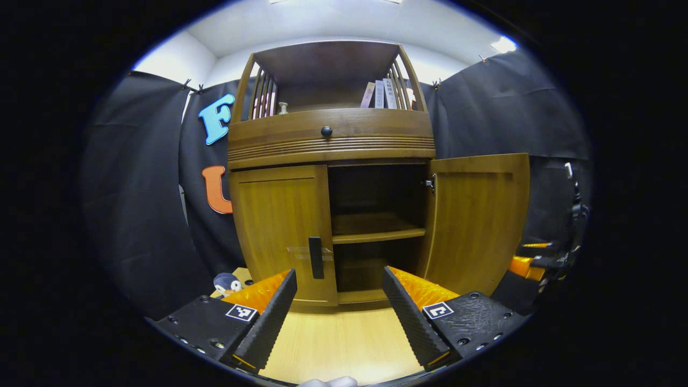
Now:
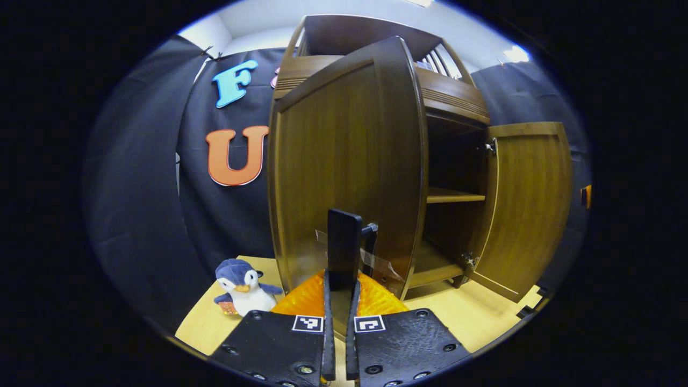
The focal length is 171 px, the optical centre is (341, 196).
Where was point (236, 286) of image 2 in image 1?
[225, 290]
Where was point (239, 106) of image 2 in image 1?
[224, 143]
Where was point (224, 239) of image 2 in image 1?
[226, 254]
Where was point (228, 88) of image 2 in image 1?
[213, 125]
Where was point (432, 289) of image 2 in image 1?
[386, 303]
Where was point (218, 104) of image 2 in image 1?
[207, 141]
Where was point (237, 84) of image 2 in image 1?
[220, 120]
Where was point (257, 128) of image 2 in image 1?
hidden
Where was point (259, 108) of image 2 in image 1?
hidden
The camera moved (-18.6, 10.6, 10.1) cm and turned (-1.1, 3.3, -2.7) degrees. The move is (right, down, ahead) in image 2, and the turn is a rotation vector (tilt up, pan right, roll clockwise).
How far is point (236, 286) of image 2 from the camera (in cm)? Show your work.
Match in image 1: (225, 290)
Lens distortion: too large to triangulate
Estimated depth ≈ 25.7 cm
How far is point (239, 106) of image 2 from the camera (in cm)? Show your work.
Match in image 1: (224, 143)
Lens distortion: too large to triangulate
Estimated depth ≈ 59.4 cm
